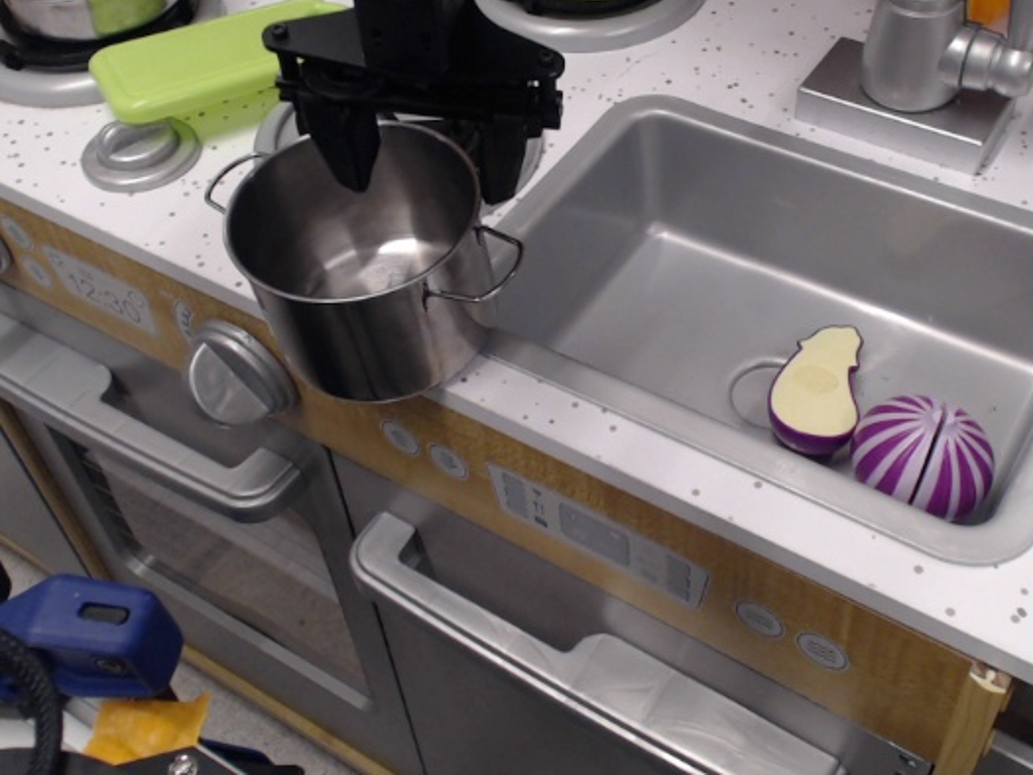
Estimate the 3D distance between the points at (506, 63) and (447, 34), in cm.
2.3
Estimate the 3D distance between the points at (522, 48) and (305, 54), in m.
0.073
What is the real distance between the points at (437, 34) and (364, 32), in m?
0.024
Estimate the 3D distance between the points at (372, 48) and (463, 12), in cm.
3.8
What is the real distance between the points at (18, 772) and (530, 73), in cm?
24.9
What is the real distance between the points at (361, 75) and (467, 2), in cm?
4.6
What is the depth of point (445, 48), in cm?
39.4
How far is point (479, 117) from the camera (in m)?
0.426
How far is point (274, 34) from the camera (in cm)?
40.8
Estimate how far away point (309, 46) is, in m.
0.406
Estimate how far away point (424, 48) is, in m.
0.392
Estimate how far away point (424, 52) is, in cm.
39.4
